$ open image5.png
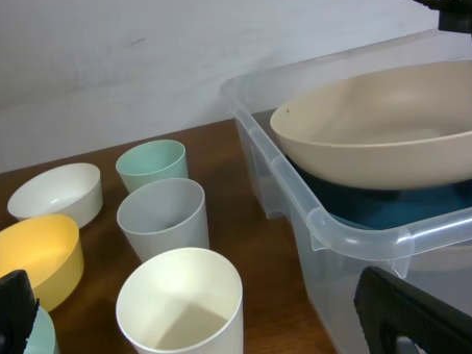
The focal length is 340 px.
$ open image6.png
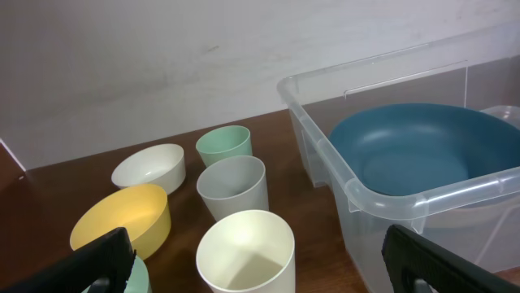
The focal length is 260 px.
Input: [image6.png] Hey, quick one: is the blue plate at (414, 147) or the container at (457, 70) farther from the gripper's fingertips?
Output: the container
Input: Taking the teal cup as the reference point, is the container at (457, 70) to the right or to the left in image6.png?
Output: right
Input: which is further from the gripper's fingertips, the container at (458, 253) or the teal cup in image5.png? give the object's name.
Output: the teal cup
